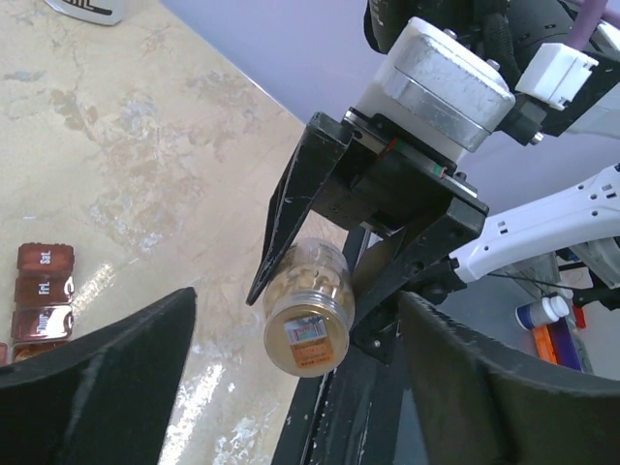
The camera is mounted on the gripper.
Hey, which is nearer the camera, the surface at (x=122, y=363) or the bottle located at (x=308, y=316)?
The surface at (x=122, y=363) is closer.

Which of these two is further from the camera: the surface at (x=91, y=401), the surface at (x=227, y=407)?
The more distant is the surface at (x=227, y=407).

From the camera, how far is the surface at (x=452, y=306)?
Estimated at 66.7 cm.

